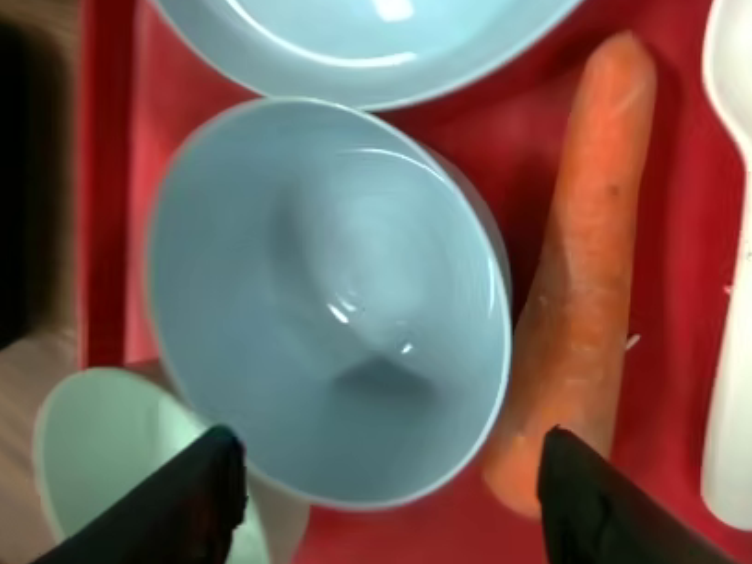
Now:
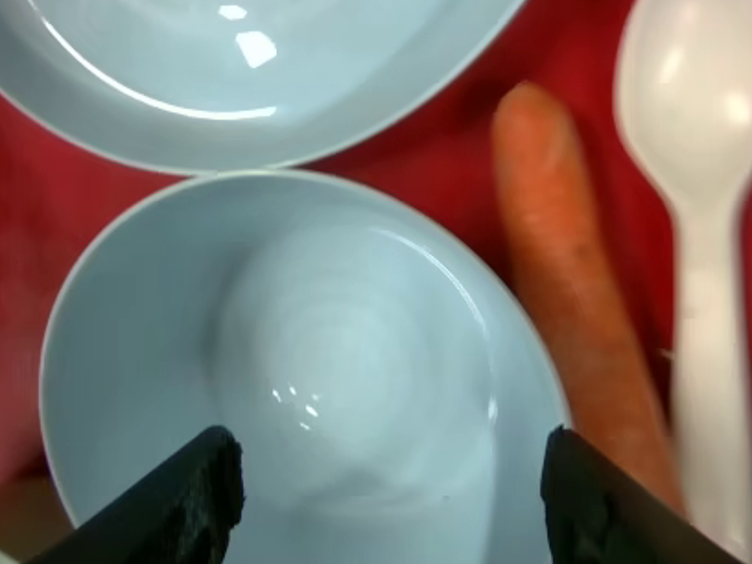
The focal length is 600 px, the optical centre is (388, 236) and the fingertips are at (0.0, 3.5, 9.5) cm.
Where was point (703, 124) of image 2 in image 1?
out of view
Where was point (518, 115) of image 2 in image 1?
[608, 61]
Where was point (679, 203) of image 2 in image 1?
[748, 150]
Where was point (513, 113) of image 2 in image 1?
[604, 59]
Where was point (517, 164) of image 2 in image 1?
[591, 105]
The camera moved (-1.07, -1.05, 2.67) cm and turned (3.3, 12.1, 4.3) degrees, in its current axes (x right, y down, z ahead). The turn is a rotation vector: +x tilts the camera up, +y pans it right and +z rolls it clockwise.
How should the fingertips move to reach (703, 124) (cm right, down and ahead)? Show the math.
Same point in image 1: out of view, so can't triangulate
Depth ≈ 13.2 cm
Right of the camera = (x − centre x) × depth ÷ focal length = (703 − 388) × 13.2 ÷ 600 = 6.9 cm
Down from the camera = (y − centre y) × depth ÷ focal length = (124 − 236) × 13.2 ÷ 600 = -2.5 cm
From the fingertips = (right, down, depth) − fingertips = (6.9, -2.5, 13.2) − (0.0, 3.5, 9.5) = (6.9, -6.0, 3.7) cm
If I closed now, would that point be between the fingertips? no
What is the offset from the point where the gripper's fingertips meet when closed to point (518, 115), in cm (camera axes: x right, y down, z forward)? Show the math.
Same point in image 1: (608, 61)
Lens distortion: small
Without the rotation = (608, 61) rotated by (-3.3, -12.1, -4.3) degrees = (459, 95)
Shift in x = 459 − 518 = -59 px
Pixels from centre = 459 − 388 = 71 px
Depth = (focal length × move right − pixels from centre × move ahead) ÷ shift = (600 × (-1.07) − 71 × 2.67) ÷ (-59) = (-642 − 189.57) ÷ (-59) = -831.57 ÷ (-59) = 14.1 cm
Right of the camera = (x − centre x) × depth ÷ focal length = (518 − 388) × 14.1 ÷ 600 = 3.1 cm
Down from the camera = (y − centre y) × depth ÷ focal length = (115 − 236) × 14.1 ÷ 600 = -2.8 cm
From the fingertips = (right, down, depth) − fingertips = (3.1, -2.8, 14.1) − (0.0, 3.5, 9.5) = (3.1, -6.3, 4.6) cm
If I closed now, would that point be between the fingertips? no
